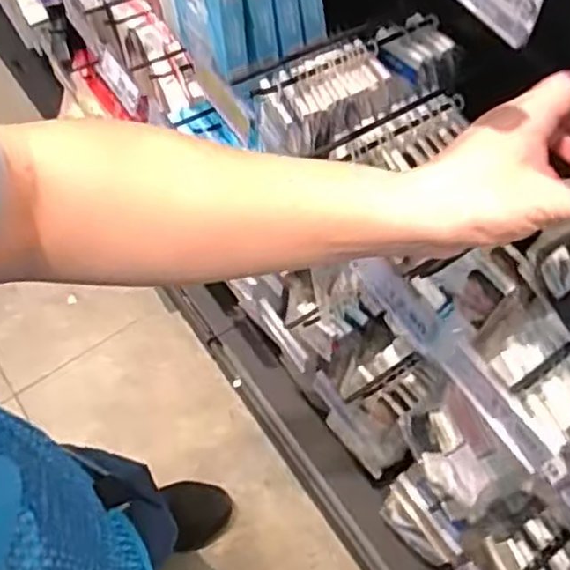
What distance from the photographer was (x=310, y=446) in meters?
1.27

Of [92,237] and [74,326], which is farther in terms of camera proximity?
[74,326]

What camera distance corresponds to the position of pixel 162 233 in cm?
39.4

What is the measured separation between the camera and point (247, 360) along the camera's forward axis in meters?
1.33

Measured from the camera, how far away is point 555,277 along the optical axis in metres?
0.50

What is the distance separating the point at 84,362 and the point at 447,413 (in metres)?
0.87

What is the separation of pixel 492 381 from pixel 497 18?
297 mm

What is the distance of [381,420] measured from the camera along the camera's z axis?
96.4cm

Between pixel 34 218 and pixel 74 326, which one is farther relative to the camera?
pixel 74 326

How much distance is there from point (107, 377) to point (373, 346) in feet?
2.09

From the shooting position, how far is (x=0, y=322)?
142.7 centimetres

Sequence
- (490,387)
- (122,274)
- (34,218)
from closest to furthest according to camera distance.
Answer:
(34,218)
(122,274)
(490,387)

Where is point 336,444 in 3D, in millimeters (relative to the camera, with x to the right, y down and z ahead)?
(90, 268, 1259)

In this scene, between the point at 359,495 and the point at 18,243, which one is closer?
the point at 18,243

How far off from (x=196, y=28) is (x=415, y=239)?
478mm

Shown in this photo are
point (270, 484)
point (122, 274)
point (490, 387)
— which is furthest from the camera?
point (270, 484)

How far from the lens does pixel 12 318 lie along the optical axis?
1.43m

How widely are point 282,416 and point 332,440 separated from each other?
98 mm

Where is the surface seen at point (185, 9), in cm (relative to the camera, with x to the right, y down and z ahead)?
(-10.8, -29.8, 72.8)

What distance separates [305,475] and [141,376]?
1.214 feet

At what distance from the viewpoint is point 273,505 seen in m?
1.36

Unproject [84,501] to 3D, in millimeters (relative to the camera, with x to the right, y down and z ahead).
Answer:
(-126, 134, 471)

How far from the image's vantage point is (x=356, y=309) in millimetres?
952
